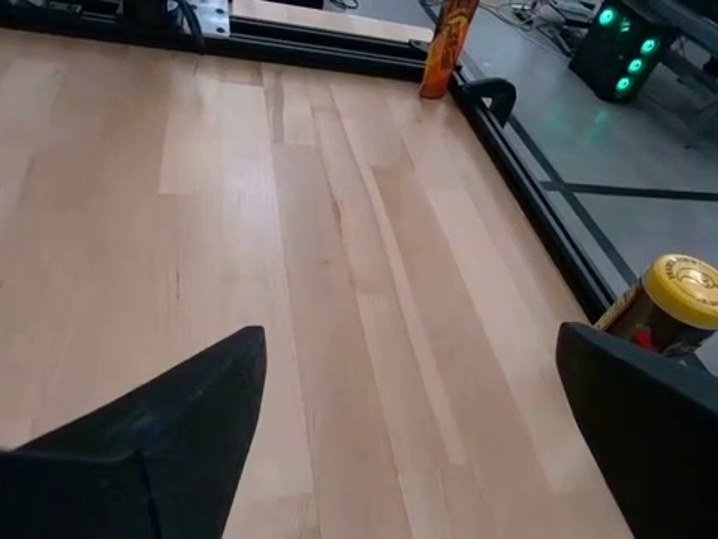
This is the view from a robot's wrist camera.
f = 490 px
Measure the sideways offset of the yellow-capped spice jar from the jaws. 0.167 m to the right
Tell me how much farther the gripper must advance to line up with the yellow-capped spice jar. 0.148 m
